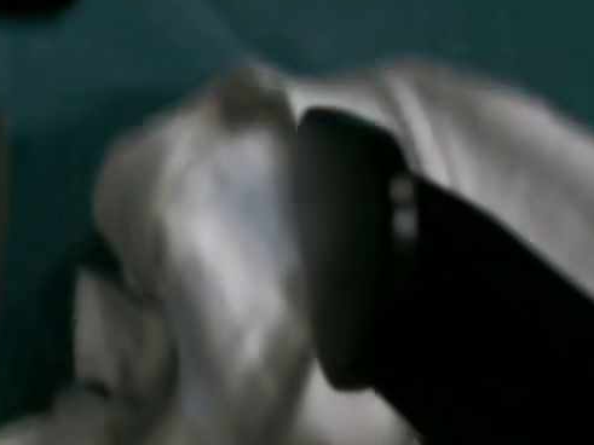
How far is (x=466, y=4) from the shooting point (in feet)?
0.769

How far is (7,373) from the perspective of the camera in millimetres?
220

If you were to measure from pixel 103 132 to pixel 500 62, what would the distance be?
138 millimetres

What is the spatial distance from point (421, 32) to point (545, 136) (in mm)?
54

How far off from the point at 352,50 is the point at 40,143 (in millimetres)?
124

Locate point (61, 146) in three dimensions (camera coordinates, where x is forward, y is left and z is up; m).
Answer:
(0.247, 0.092, 0.029)

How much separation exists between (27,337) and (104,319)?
0.042 m

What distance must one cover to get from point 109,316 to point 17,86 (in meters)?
0.119

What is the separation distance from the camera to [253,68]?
24.1cm

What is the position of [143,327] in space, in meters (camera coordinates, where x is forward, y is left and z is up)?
(0.201, 0.047, -0.032)

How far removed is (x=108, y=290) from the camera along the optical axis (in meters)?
0.207

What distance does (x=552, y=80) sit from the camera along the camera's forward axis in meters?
0.220

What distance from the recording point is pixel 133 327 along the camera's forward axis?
7.93 inches

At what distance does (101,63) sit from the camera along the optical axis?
25.7 cm

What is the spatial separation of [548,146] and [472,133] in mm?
20

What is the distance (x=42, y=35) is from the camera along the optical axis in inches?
10.51

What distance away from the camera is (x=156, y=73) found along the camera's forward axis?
0.250 m

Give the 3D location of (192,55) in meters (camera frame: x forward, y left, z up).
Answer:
(0.249, 0.040, 0.064)
